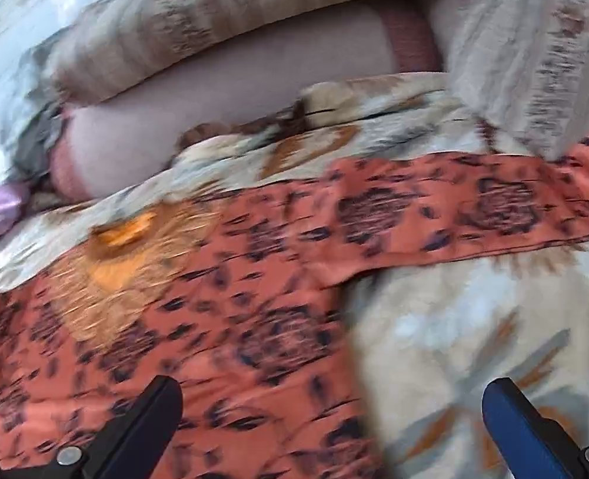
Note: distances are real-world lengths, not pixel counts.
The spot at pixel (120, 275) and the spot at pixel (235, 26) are 409 mm apart.
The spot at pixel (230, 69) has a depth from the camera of 574 mm.
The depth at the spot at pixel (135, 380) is 282 mm.
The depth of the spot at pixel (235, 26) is 504 mm.
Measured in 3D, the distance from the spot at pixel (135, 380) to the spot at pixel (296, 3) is 555 mm.
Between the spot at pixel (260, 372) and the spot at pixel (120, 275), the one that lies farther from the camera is the spot at pixel (120, 275).
